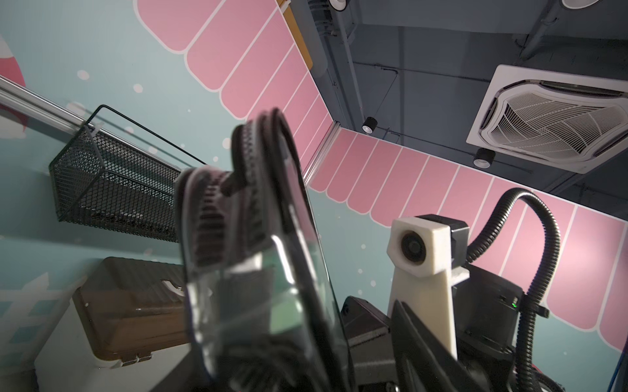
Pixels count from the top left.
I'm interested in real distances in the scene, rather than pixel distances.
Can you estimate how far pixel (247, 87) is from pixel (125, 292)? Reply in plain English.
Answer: Straight line: 20.7 inches.
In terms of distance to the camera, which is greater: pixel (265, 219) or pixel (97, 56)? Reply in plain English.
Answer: Pixel (97, 56) is the farther one.
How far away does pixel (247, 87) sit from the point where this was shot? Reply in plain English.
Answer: It's 24.7 inches away.
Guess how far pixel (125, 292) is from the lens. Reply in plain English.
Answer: Its depth is about 15.7 inches.
